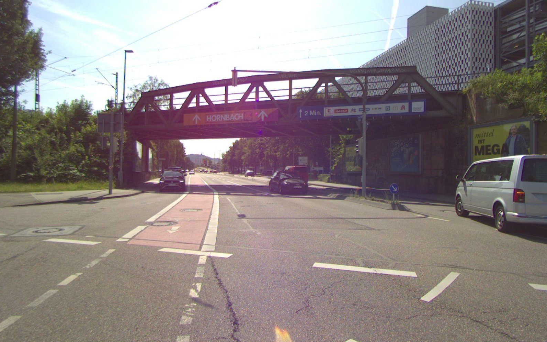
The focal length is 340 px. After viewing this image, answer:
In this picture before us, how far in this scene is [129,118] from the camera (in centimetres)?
3281

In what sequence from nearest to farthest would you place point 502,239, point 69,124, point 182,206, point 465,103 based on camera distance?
1. point 502,239
2. point 182,206
3. point 465,103
4. point 69,124

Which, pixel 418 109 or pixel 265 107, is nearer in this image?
pixel 418 109

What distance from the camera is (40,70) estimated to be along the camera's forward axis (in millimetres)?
27032

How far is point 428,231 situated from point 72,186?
2021cm

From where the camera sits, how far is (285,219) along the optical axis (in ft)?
32.9

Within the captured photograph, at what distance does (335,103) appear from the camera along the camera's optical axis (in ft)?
81.7

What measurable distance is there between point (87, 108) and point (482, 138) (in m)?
32.2

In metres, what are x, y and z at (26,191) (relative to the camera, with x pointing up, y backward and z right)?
(-1.06, -17.50, -13.05)

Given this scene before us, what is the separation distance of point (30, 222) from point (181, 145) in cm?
6531

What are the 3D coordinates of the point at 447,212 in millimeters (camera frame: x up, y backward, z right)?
(-1467, -12840, 6485)

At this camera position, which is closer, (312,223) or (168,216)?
(312,223)

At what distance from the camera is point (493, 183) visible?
31.4 ft

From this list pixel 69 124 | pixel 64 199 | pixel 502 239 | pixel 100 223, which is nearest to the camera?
pixel 502 239

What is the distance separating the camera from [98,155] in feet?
89.4

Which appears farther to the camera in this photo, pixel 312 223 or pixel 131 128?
pixel 131 128

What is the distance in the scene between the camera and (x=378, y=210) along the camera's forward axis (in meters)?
12.8

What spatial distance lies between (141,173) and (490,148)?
33081 mm

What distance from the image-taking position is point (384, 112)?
77.8 ft

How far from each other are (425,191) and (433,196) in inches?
150

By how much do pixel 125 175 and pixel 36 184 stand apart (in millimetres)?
8140

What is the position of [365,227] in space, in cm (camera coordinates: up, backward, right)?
(-145, -913, 245)

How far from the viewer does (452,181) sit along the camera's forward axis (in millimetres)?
21893
